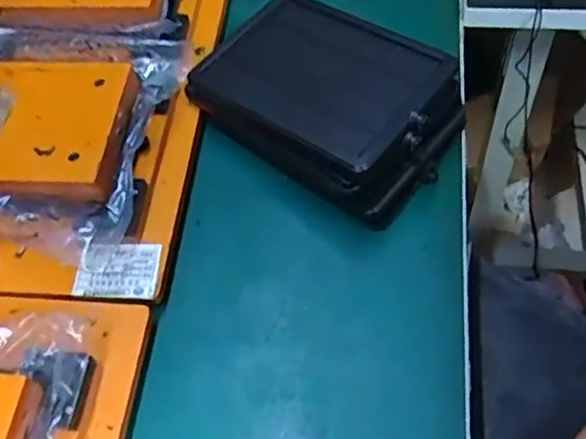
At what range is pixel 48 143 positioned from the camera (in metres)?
0.422

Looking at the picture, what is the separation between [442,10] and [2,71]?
1.231 feet

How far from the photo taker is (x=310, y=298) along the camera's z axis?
416 mm

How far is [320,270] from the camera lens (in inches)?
16.66

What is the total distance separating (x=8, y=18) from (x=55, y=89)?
0.104 m

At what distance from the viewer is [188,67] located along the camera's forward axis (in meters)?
0.471

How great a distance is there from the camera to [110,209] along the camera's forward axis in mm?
419

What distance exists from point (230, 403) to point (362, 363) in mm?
85

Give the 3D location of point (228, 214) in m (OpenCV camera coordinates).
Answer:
(-0.045, -0.004, 0.438)

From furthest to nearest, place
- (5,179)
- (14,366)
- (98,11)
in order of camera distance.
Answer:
(98,11)
(5,179)
(14,366)

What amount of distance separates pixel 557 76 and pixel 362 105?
75.5cm

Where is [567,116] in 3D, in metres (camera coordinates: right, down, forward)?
(0.515, -0.192, 1.132)

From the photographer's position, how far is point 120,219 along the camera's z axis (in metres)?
0.419

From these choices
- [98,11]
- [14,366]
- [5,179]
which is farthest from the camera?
[98,11]

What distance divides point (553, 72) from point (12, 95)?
891 millimetres

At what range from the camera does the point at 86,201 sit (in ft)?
1.372

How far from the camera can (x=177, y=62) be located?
1.531 ft

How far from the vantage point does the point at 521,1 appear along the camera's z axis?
501 millimetres

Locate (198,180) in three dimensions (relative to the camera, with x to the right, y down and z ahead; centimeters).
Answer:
(-6.6, -2.8, 44.3)

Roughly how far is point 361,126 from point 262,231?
0.328 feet

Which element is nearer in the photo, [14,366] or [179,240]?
[14,366]

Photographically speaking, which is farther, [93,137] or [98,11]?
[98,11]

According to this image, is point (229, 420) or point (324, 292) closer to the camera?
point (229, 420)
